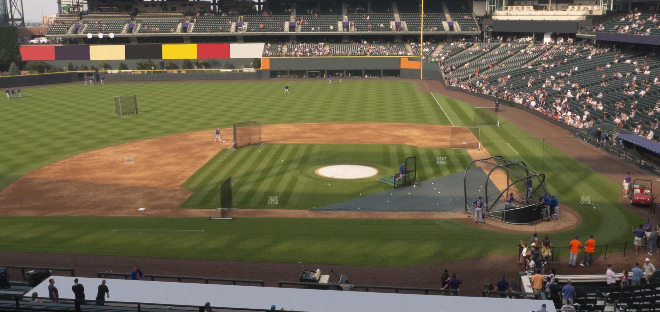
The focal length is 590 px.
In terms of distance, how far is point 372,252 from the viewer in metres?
24.1

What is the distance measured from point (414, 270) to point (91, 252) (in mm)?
13061

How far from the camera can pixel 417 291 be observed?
20.5 metres

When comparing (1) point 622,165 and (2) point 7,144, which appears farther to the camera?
(2) point 7,144

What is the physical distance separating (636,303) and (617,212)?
12.1m

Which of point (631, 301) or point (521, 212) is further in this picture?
point (521, 212)

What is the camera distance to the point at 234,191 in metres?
32.3

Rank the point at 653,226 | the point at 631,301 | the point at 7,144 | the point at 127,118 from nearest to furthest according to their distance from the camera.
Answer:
the point at 631,301 < the point at 653,226 < the point at 7,144 < the point at 127,118

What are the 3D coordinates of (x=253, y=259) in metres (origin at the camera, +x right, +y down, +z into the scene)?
(-3.03, 4.11, 23.53)

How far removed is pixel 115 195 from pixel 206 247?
977 centimetres

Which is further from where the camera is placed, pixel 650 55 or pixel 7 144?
pixel 650 55

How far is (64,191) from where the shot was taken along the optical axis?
33108 mm

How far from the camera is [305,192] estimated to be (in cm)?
3213

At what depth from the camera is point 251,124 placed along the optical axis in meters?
48.0

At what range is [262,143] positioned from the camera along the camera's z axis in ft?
144

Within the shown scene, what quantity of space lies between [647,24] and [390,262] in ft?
157

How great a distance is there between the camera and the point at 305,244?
984 inches

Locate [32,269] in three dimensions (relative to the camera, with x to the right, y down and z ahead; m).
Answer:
(-10.36, 3.97, 21.04)

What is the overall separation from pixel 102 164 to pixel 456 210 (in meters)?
22.9

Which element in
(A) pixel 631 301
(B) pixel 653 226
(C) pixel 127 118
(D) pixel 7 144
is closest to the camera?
(A) pixel 631 301

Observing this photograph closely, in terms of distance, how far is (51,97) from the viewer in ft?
229

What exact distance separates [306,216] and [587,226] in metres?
13.0

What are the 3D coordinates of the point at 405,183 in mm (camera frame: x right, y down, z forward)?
(4232, 1526, 32929)
